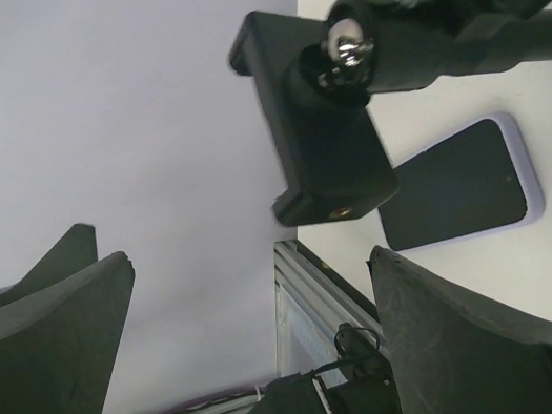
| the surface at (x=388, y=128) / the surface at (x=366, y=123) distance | 25.8 cm |
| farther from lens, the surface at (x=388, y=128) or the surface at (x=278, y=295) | The surface at (x=278, y=295) |
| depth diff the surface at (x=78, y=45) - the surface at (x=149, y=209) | -9.6 cm |
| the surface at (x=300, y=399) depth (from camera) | 36.5 cm |
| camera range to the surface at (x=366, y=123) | 13.7 cm |
